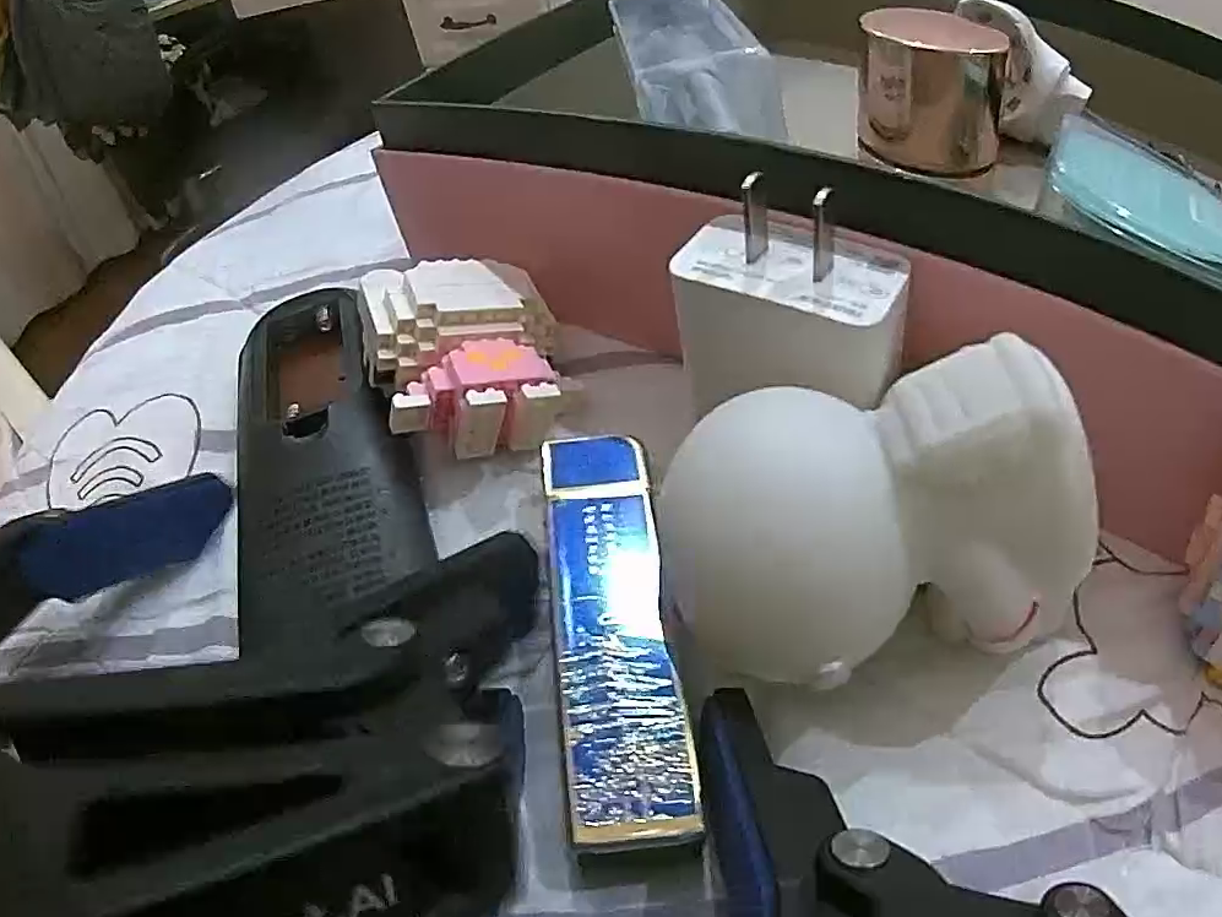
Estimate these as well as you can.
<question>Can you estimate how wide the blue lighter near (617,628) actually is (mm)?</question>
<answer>I'd put it at 18 mm.</answer>
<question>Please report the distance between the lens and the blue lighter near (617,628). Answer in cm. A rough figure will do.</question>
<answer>12 cm.</answer>
